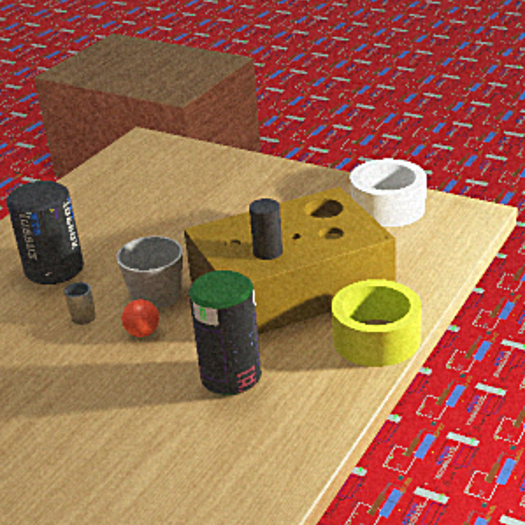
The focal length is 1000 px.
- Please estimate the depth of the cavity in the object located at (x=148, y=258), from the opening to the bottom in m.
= 0.052
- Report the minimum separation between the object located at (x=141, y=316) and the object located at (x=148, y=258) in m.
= 0.024
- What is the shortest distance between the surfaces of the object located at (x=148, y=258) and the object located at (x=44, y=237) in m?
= 0.073
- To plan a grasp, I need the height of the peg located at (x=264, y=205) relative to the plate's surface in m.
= 0.061
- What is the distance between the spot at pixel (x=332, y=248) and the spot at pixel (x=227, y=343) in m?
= 0.205
